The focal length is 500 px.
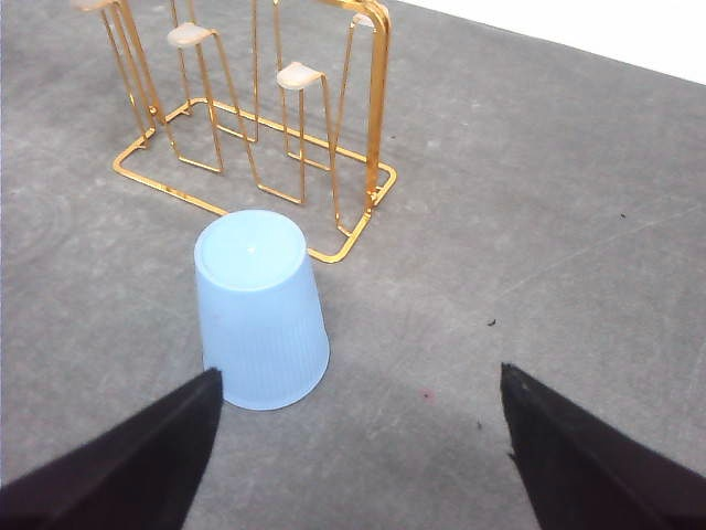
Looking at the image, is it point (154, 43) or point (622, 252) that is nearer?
point (622, 252)

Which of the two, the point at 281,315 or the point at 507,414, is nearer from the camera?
the point at 507,414

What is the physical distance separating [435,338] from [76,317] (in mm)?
249

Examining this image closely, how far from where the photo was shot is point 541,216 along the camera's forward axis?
0.440 m

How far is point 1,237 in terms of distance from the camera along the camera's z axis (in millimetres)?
385

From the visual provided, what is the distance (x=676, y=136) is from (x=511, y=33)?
246mm

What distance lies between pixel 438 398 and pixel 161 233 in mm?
249

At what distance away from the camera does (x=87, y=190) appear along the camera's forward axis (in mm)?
423

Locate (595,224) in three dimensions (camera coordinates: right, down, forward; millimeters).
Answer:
(203, -34, 437)

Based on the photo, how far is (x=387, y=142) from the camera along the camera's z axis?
49.1 cm

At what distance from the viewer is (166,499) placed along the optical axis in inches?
3.73

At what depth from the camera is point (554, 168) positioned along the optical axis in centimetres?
48.3

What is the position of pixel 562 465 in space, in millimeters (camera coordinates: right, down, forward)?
(38, 38, 95)

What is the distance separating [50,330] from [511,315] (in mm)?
323

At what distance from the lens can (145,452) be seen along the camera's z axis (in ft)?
0.283

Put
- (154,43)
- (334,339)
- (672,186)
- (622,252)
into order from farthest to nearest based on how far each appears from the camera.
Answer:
(154,43) > (672,186) > (622,252) > (334,339)

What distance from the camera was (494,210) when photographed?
441 millimetres

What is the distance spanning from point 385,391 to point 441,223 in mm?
164

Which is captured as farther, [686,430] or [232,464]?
[686,430]

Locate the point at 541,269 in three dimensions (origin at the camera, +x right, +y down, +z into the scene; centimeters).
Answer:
(14.3, 0.5, 40.2)

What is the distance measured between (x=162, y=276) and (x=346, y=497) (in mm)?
206

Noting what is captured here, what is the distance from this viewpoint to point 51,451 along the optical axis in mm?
290

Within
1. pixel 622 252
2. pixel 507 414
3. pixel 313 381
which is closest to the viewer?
pixel 507 414
